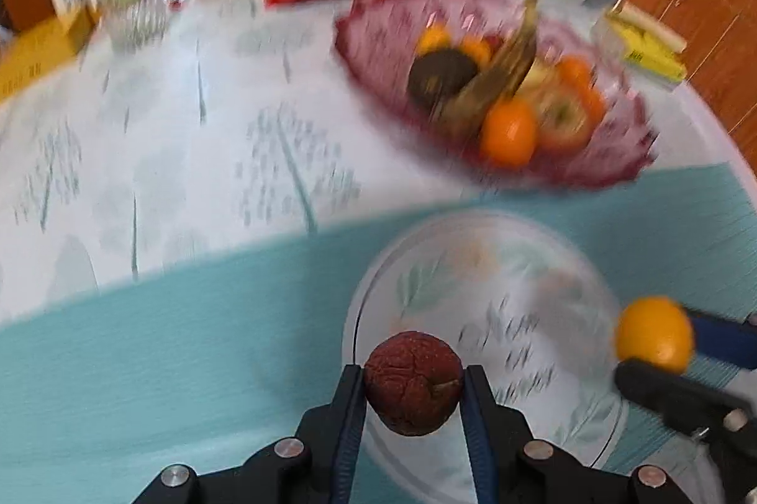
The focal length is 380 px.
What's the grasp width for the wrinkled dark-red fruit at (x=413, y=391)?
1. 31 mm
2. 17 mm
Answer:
1
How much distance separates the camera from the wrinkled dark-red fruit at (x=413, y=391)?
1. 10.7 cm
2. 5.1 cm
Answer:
1
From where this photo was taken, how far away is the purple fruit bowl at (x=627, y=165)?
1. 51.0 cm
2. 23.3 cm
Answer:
2
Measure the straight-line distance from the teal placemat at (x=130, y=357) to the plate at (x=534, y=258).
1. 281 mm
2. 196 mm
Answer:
1
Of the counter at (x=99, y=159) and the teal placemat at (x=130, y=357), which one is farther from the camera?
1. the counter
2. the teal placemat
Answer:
1
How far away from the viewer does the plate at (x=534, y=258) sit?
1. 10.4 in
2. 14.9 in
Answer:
1
